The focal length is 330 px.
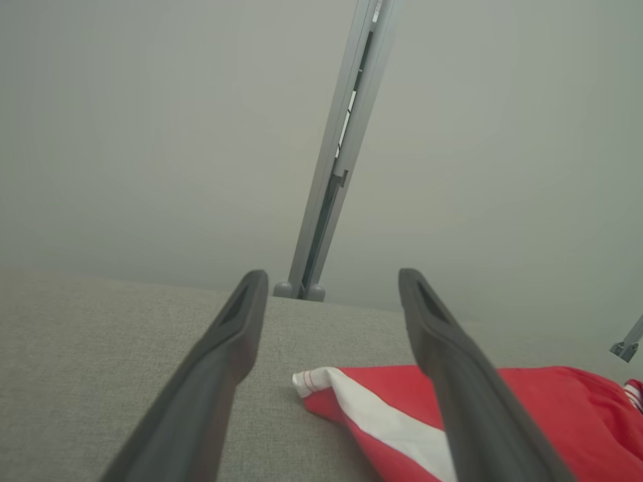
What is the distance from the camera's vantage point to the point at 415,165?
2.134 feet

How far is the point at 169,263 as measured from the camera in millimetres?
650

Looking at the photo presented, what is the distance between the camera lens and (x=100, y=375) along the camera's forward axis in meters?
0.238

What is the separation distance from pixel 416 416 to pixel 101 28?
0.645m

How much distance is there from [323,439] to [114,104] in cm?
57.4

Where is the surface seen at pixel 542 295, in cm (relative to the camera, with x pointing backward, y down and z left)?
(-81.4, 14.1, -57.6)

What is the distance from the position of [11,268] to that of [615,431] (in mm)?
581

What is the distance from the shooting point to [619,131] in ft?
2.190

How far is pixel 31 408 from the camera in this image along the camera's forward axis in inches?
7.96

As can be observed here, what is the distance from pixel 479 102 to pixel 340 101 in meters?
0.269

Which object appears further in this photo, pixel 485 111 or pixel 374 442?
pixel 485 111

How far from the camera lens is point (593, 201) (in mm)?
726

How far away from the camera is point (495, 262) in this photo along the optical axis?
0.760 meters

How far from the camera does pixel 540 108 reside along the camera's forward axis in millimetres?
632

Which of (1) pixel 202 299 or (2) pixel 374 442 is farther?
(1) pixel 202 299

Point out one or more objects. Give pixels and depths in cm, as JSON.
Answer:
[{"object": "garment", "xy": [553, 416], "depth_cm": 21.8}]

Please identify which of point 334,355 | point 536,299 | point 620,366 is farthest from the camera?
point 536,299

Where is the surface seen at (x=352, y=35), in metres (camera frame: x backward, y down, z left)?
(-0.547, -0.339, -0.052)
